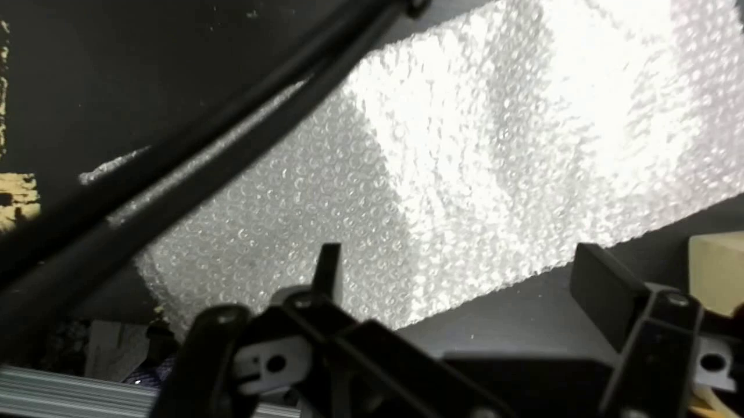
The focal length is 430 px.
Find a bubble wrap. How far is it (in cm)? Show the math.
Location: (528, 132)
Edges: (399, 42), (495, 289)
Apparent size = √((495 − 399)² + (289 − 42)²) = 265 px
Actual size ≈ 21.7 cm
Distance from the camera = focal length × actual size / apparent size = 430 × 21.7 / 265 = 35.2 cm
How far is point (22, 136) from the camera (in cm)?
33.6
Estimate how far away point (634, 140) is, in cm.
35.0
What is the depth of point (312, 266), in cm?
35.0
